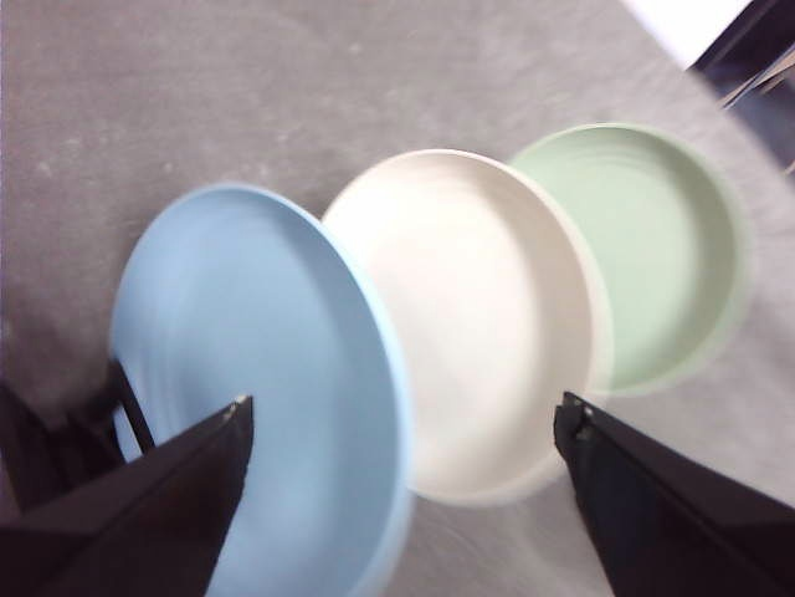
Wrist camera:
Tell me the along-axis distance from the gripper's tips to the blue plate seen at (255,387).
It's 13.1 cm.
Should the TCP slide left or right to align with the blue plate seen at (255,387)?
Left, no doubt.
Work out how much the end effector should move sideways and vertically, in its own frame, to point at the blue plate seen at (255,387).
The gripper should go 7.5 cm left and 6.7 cm down.
